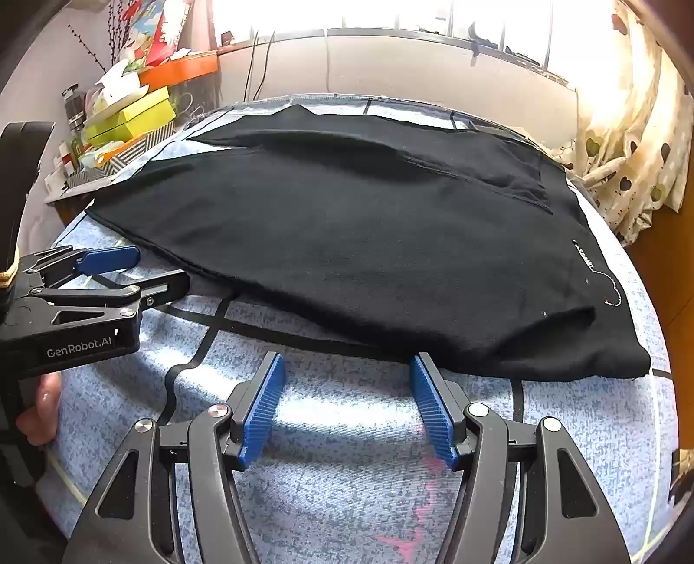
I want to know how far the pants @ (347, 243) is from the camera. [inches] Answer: 6.6
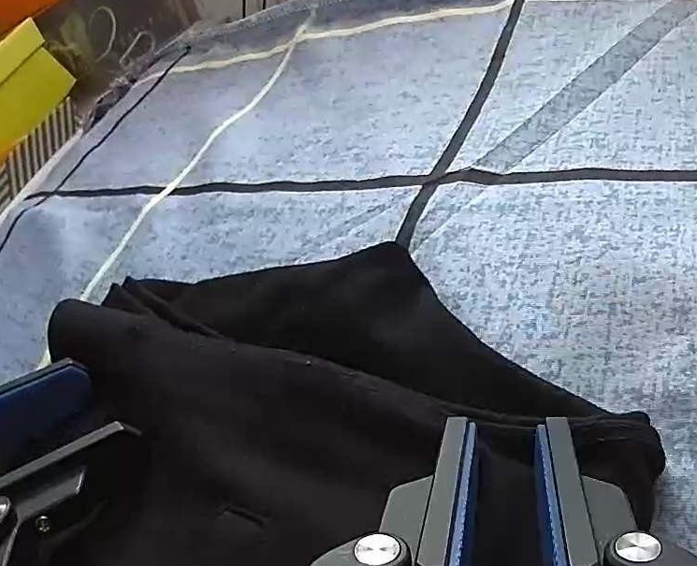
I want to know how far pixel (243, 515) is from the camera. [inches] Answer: 4.8
